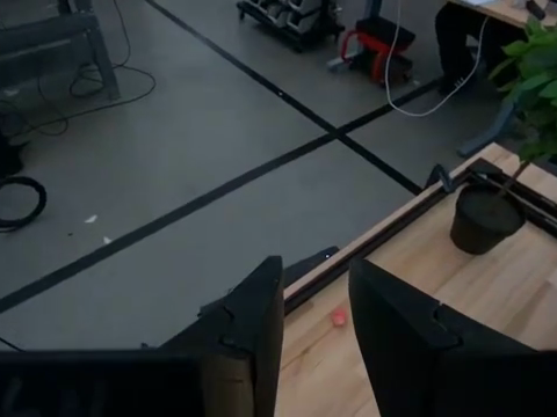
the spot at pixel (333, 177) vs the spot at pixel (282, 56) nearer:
the spot at pixel (333, 177)
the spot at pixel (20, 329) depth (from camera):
4.9 feet
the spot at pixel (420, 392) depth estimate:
0.2 feet
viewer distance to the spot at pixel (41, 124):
7.9 feet
